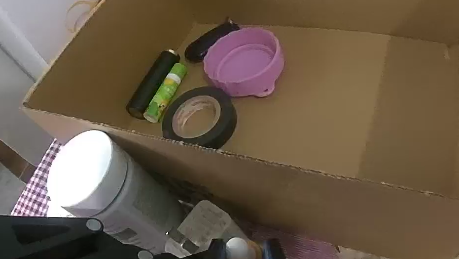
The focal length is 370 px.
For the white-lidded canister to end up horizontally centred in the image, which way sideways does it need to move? Right.
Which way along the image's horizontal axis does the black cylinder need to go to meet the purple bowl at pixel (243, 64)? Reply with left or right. Right.
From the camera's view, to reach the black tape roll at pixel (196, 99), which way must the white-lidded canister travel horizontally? Right.
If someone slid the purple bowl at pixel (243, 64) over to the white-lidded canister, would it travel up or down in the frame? Down.
